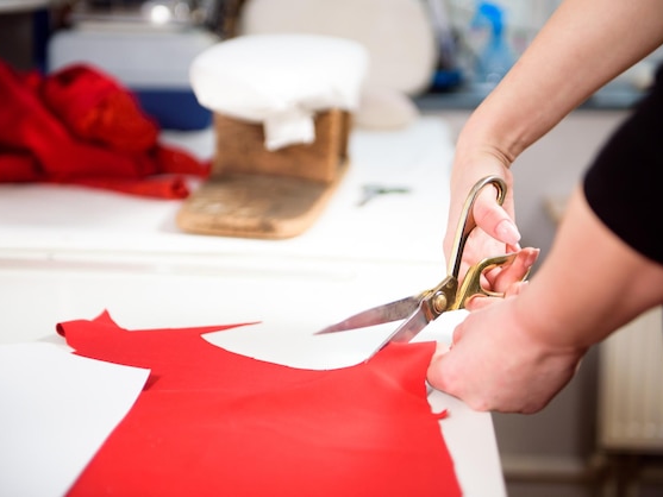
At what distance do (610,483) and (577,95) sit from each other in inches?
57.2

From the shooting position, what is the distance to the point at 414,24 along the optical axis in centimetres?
187

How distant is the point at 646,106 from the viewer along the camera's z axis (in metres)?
0.44

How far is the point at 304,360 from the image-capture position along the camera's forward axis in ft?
2.33

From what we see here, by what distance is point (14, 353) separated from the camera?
71 cm

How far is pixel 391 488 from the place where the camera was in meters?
0.53

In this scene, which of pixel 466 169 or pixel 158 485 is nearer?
pixel 158 485

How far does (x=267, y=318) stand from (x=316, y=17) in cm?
117

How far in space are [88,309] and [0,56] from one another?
1078mm

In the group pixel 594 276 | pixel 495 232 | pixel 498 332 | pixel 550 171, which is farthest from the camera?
pixel 550 171

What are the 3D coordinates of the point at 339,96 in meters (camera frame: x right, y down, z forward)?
(0.01, -0.20, 1.16)

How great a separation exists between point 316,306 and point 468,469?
32 centimetres

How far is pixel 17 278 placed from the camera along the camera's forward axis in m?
0.89

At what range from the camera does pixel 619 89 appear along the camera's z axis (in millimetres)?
2008

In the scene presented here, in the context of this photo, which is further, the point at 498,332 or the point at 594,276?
the point at 498,332

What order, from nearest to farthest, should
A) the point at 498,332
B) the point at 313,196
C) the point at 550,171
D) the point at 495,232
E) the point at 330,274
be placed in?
the point at 498,332 → the point at 495,232 → the point at 330,274 → the point at 313,196 → the point at 550,171

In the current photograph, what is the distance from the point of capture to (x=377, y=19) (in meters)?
1.86

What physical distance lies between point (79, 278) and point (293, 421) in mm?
384

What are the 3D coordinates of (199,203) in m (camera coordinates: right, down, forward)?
(-0.16, -0.05, 1.05)

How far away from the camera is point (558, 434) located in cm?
205

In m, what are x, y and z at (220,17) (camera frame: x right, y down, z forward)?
(-0.23, -0.48, 1.86)

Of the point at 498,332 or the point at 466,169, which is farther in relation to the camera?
the point at 466,169

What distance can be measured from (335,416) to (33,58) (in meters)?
1.32
